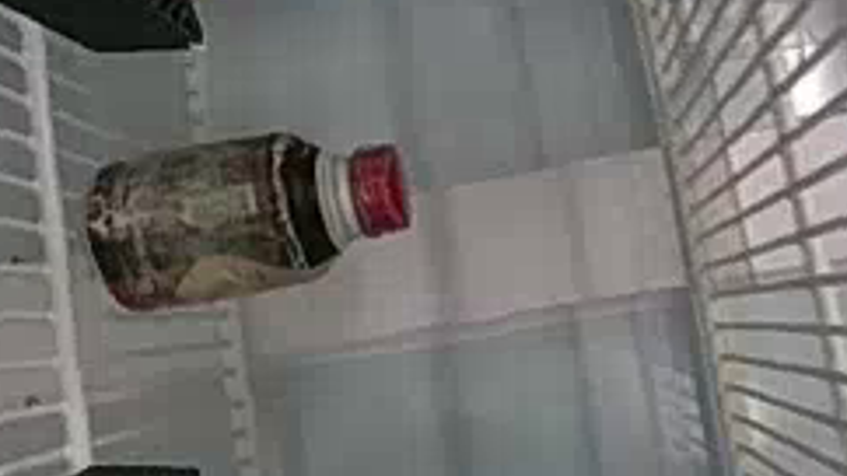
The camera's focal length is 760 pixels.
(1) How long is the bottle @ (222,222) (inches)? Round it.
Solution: 5 inches
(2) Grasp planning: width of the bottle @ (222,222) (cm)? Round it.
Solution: 6 centimeters
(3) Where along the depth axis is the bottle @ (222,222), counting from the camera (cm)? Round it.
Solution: 30 centimeters
